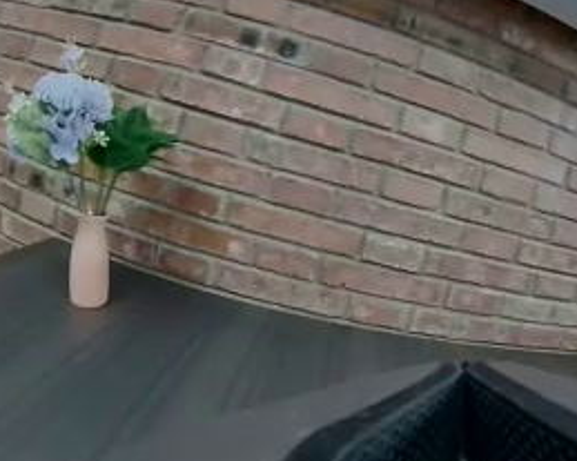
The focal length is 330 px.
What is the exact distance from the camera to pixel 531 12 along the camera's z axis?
0.438 m

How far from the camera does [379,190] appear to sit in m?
0.568

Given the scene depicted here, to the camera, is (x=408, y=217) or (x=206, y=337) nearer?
(x=206, y=337)

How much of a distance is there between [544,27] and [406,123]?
34.7 centimetres

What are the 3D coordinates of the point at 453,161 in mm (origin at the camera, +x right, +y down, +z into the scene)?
(278, -121, 531)

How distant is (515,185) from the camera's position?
51.3 centimetres

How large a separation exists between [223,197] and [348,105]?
0.265m

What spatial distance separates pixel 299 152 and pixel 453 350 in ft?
1.474

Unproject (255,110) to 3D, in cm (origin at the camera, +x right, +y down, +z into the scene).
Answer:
(-6.5, -20.0, 58.8)

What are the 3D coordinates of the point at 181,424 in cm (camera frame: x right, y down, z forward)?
(-11.9, 19.0, 34.9)

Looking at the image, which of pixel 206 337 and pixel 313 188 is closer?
pixel 206 337

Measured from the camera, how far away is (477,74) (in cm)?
49.0

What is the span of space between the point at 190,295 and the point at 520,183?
625mm

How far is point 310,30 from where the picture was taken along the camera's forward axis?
0.543 m

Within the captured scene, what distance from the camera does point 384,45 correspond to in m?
0.520

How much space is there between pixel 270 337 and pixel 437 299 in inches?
11.85

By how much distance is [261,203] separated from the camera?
615mm

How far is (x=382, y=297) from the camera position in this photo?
1.984ft

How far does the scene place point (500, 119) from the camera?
0.497m

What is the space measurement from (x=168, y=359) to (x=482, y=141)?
0.584m
